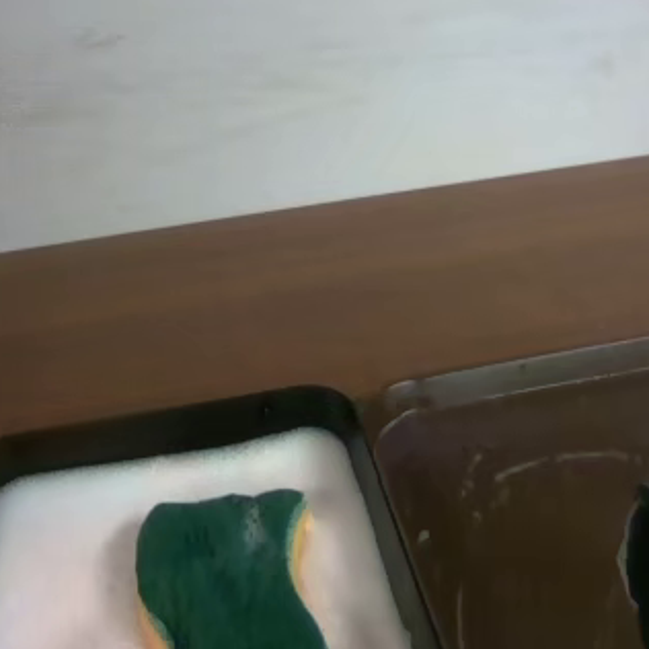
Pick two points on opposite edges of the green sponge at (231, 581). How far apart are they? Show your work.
True size ~ 5.6 cm
Endpoints: (141, 593), (293, 574)
Size in the image = sqrt((293 - 141)**2 + (593 - 574)**2) = 153 px
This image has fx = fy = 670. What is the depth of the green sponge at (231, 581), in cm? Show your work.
Distance = focal length * true size / size in the image = 670 * 5.6 / 153 = 24.5 cm
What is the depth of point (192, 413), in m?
0.328
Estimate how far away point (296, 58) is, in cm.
57.2
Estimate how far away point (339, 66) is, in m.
0.583
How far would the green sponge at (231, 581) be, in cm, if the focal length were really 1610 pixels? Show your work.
Distance = focal length * true size / size in the image = 1610 * 5.6 / 153 = 58.9 cm
